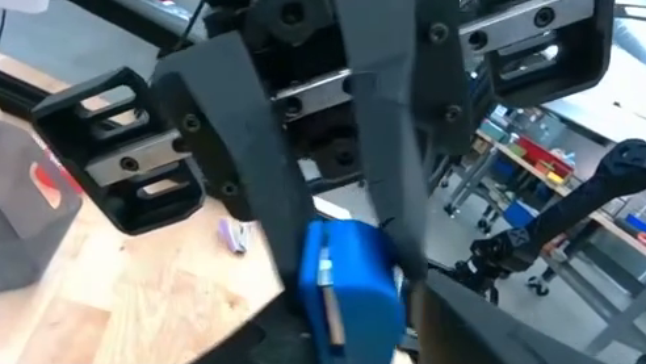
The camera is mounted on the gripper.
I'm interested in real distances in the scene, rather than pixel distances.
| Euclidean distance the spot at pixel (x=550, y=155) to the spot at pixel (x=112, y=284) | 4558 millimeters |
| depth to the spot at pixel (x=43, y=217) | 373 millimeters |
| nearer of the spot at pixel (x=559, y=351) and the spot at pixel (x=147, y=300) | the spot at pixel (x=559, y=351) |
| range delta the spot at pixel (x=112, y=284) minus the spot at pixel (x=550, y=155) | -3814 millimeters |
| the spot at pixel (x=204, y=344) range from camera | 397 millimeters |
